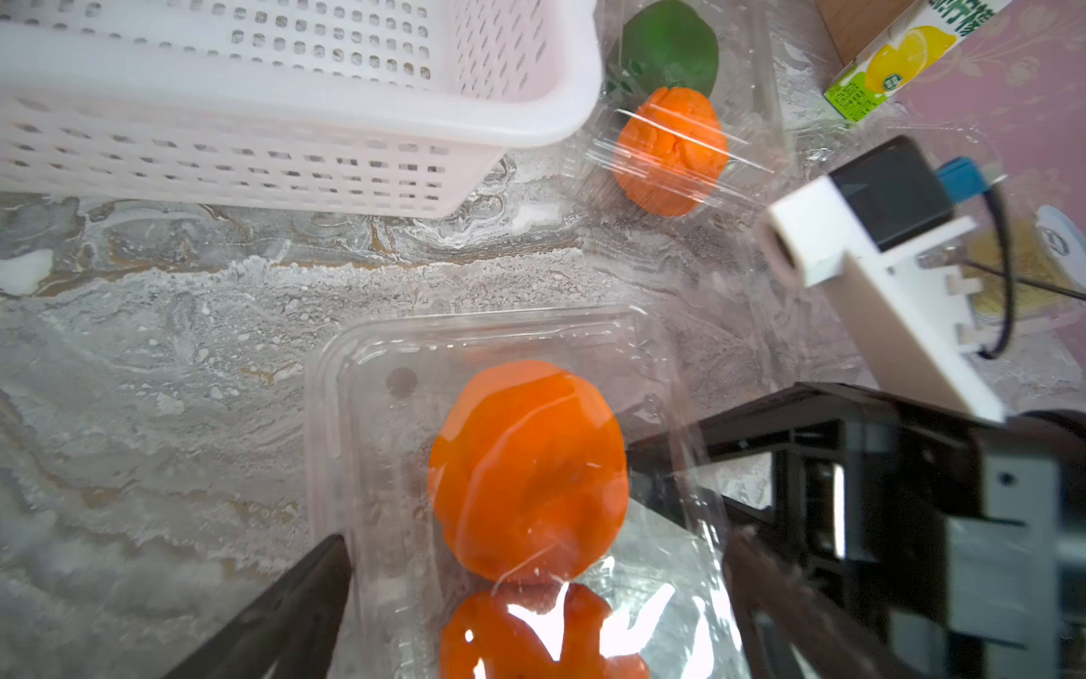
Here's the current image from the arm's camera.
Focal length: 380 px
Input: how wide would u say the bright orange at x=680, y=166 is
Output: About 62 mm
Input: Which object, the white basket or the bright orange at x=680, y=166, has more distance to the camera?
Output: The bright orange
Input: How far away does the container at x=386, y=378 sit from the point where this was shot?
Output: About 181 mm
